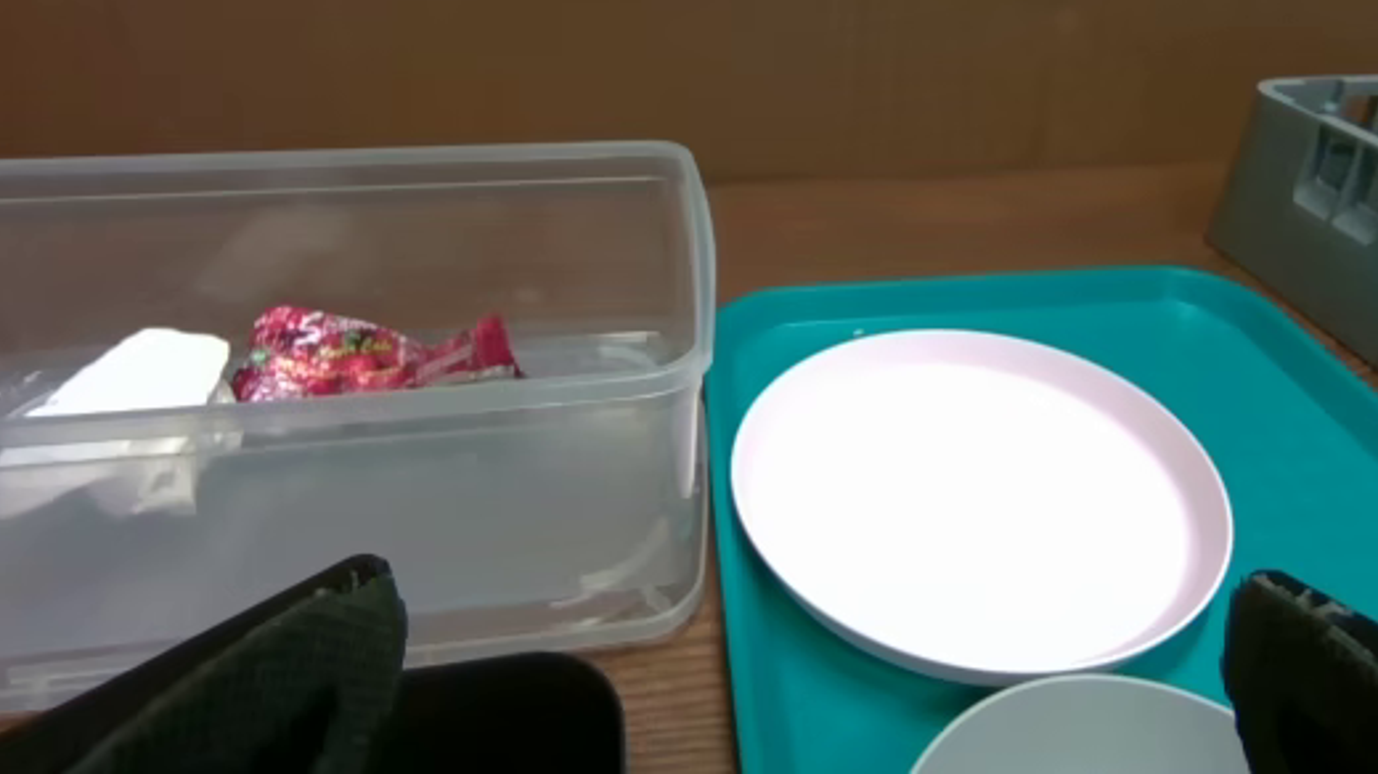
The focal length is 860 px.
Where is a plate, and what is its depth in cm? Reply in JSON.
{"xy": [984, 499], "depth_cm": 33.8}
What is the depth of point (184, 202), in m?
0.362
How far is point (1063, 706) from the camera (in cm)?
22.2
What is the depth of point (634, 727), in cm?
25.8
